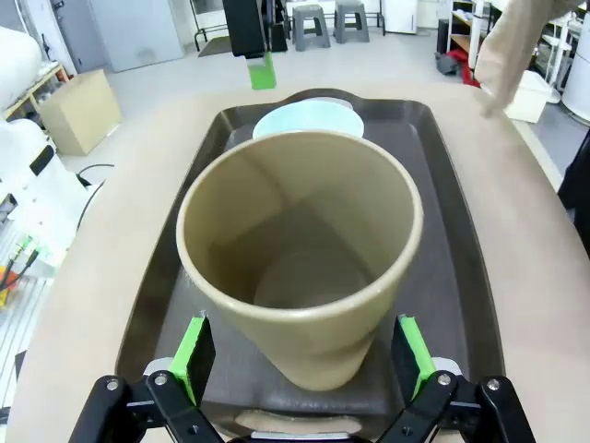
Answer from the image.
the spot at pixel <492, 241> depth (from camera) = 0.9 feet
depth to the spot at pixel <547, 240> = 0.9 feet
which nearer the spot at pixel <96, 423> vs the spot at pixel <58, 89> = the spot at pixel <96, 423>
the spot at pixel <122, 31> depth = 9.6 feet
